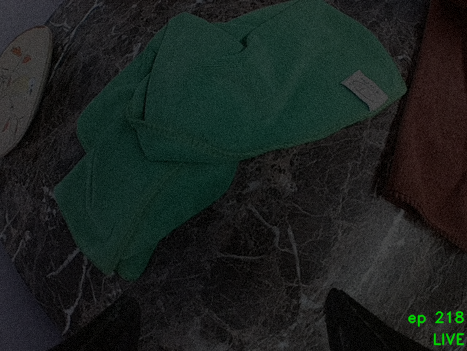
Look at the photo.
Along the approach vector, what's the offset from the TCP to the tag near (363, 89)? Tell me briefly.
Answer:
123 mm ahead.
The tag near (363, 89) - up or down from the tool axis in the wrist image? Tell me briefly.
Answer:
Up from the camera's view.
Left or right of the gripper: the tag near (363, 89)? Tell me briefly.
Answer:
Going by the photo, right.
